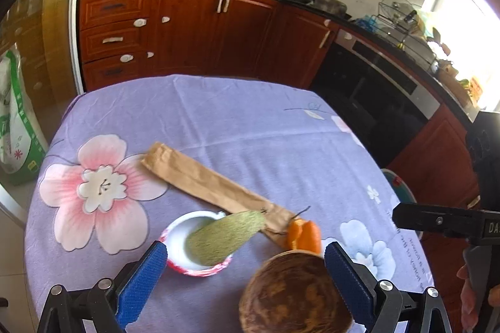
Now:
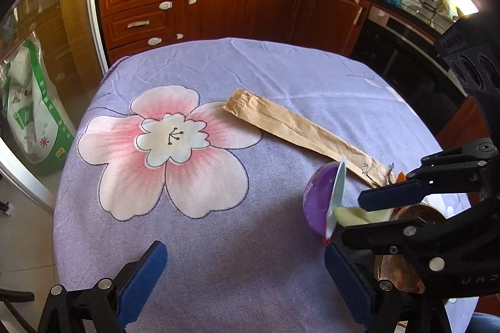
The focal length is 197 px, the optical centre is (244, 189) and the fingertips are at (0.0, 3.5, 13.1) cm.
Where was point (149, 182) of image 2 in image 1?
[84, 224]
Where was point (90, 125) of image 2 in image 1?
[47, 171]
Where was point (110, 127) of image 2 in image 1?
[61, 175]
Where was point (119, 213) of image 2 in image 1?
[66, 245]
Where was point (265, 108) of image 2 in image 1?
[174, 160]
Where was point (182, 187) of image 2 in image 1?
[105, 230]
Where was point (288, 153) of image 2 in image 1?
[185, 204]
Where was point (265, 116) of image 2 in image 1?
[173, 168]
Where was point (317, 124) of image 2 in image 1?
[220, 174]
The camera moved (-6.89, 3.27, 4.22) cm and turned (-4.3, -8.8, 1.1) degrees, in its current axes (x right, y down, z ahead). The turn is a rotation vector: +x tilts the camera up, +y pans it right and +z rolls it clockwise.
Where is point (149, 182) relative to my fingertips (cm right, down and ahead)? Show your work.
In image 1: (84, 224)
Lens distortion: too large to triangulate
Estimated depth ≈ 13.7 cm
Right of the camera ≈ -7.2 cm
Down from the camera ≈ -0.6 cm
From the fingertips = (right, down, depth) − fingertips = (-7.2, -0.6, 13.7) − (0.0, 3.5, 13.1) = (-7.2, -4.1, 0.6) cm
Is that point where the fingertips would close? no
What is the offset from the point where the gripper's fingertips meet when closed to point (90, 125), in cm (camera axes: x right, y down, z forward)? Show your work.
In image 1: (47, 171)
Lens distortion: too large to triangulate
Estimated depth ≈ 13.9 cm
Right of the camera ≈ -14.9 cm
Down from the camera ≈ -6.2 cm
From the fingertips = (right, down, depth) − fingertips = (-14.9, -6.2, 13.9) − (0.0, 3.5, 13.1) = (-14.9, -9.7, 0.8) cm
Is that point where the fingertips would close? no
